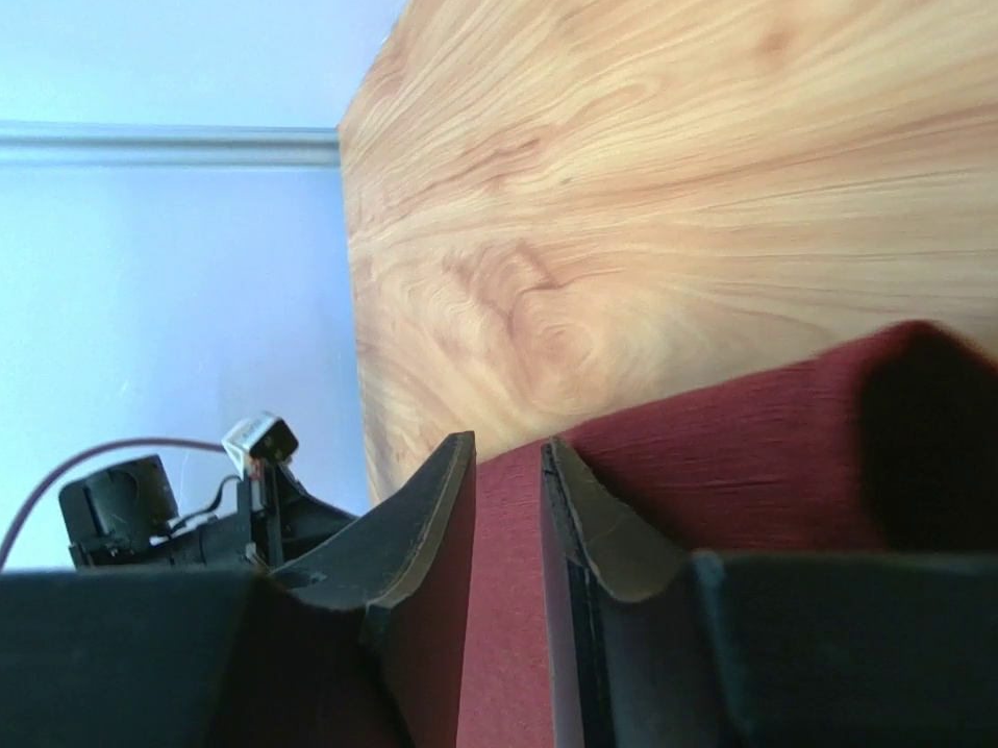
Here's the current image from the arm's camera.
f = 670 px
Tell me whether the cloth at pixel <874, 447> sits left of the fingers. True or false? False
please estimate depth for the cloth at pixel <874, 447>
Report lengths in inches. 3.5 inches
